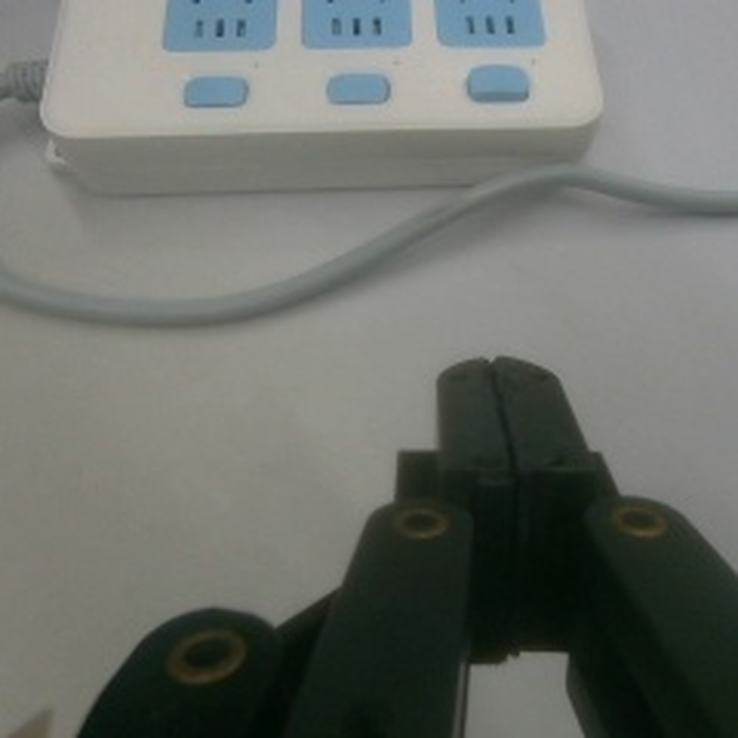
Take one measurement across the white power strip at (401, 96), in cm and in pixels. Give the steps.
Actual span ≈ 16.5 cm
Edge pixels: (44, 96), (601, 96)
Span in pixels = 601 - 44 = 557 px
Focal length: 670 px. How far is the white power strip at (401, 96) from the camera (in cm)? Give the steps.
Depth = focal length * actual span / span in pixels = 670 * 16.5 / 557 = 19.8 cm
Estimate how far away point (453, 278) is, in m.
0.210
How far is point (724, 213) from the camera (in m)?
0.223
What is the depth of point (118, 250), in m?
0.208
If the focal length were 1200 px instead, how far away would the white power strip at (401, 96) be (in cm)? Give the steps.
Depth = focal length * actual span / span in pixels = 1200 * 16.5 / 557 = 35.5 cm
